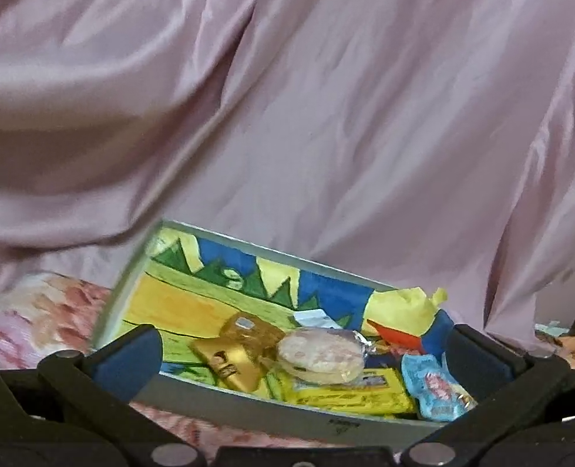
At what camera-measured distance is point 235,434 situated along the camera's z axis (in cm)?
30.9

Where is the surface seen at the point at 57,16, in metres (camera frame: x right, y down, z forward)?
(-0.241, -0.223, 0.370)

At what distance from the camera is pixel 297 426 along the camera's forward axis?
0.950 ft

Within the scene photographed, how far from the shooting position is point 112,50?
34.8 cm

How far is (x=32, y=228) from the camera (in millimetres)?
373

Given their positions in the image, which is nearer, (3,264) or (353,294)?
(3,264)

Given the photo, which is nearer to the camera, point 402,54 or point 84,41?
point 84,41

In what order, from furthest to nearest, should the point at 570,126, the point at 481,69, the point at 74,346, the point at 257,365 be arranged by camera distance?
the point at 570,126 > the point at 481,69 > the point at 257,365 > the point at 74,346

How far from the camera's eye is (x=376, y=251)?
24.15 inches

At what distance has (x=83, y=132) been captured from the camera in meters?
0.349

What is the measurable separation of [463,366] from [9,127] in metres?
0.350

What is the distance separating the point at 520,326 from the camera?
0.728m

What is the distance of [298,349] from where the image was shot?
35.0 centimetres

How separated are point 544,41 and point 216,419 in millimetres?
607

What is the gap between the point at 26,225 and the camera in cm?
36.9

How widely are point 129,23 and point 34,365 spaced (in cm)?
32.7

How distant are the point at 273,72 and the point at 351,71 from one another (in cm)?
10.1

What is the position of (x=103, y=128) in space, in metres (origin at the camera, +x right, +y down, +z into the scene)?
(-0.160, -0.090, 0.348)

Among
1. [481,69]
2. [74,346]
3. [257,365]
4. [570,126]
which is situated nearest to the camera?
[74,346]

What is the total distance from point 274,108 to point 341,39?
0.422 ft

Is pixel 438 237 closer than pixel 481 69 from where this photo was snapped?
No

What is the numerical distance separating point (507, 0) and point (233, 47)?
1.190ft

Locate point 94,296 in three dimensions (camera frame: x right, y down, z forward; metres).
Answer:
(-0.172, 0.057, 0.362)
